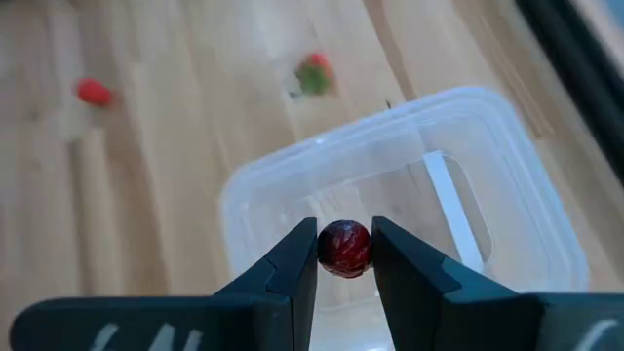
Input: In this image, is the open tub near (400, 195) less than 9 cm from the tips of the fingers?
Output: no
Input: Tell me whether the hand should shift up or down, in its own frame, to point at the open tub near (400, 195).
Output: down
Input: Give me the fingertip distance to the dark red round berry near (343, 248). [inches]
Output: 0.5 in
